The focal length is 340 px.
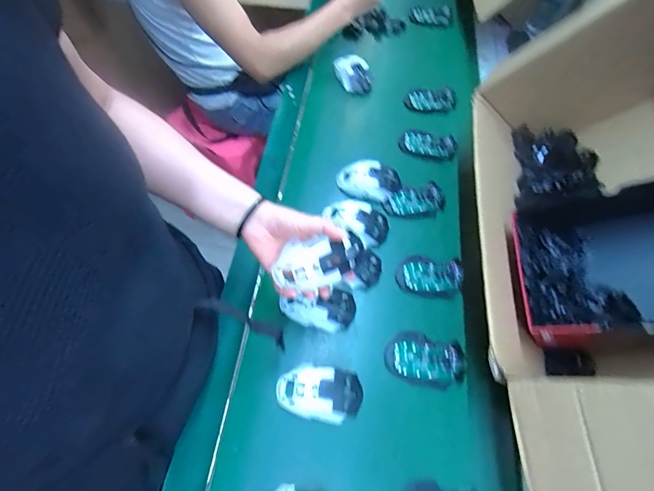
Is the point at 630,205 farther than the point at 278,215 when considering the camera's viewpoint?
Yes

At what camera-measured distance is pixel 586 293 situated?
473 mm

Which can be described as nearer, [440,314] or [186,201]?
[186,201]

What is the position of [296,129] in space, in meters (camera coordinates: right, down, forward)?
(-0.064, -0.246, 0.728)

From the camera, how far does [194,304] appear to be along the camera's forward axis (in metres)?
0.354

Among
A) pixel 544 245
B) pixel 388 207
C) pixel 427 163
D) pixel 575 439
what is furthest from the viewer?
pixel 427 163

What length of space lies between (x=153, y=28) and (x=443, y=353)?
0.938 m

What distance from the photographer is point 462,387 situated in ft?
1.617

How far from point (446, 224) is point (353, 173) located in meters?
0.196

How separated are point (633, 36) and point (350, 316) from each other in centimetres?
61.5

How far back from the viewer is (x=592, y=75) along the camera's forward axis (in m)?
0.684

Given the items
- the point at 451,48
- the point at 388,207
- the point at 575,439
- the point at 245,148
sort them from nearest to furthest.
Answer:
the point at 575,439 → the point at 388,207 → the point at 451,48 → the point at 245,148

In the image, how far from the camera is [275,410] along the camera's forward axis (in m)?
0.540

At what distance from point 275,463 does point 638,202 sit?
61.1 cm

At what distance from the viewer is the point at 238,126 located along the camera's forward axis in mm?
1041

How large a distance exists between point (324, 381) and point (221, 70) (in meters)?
0.828

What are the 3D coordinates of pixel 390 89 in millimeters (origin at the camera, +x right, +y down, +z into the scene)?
(150, -369, 811)

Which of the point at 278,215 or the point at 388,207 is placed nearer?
the point at 278,215

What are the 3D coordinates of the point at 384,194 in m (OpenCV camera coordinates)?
(0.105, -0.094, 0.630)

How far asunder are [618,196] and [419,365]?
13.60 inches

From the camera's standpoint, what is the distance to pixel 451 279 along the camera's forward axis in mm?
563

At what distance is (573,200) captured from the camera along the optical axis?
0.492 meters

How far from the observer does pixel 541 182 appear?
1.999 ft
